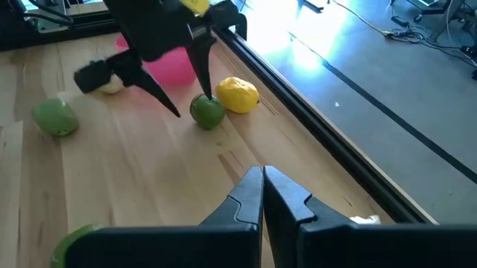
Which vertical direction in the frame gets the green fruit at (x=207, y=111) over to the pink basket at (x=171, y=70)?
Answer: up
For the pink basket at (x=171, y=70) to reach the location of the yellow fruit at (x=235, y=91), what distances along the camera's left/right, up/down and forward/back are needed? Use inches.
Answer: 4.1 inches to the right, then 1.7 inches down, then 1.8 inches back
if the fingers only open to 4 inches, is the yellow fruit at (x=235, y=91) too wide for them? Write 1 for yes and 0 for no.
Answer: 0
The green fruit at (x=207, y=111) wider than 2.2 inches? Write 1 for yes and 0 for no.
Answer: 0
